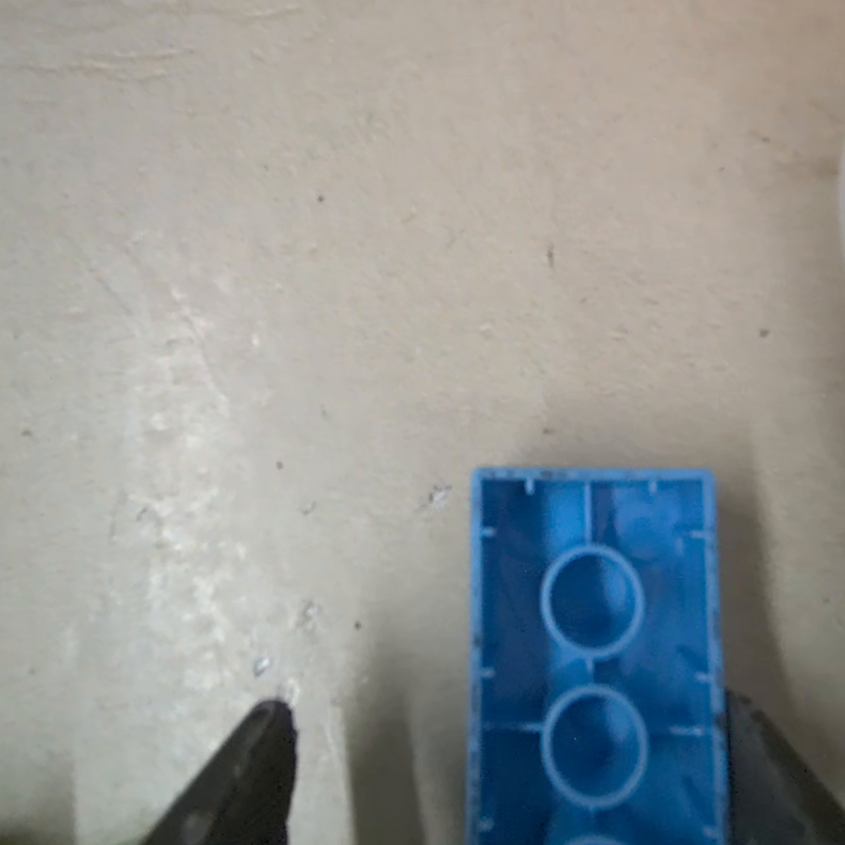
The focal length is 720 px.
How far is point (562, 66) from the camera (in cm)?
13.2
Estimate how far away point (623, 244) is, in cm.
12.5
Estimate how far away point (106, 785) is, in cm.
11.2
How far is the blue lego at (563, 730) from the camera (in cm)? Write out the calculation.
True span ≈ 3.1 cm
Endpoints: (470, 730), (724, 730)
Span in pixels = 724 - 470 = 254 px
Depth = focal length × true span / span in pixels = 720 × 3.1 / 254 = 8.8 cm
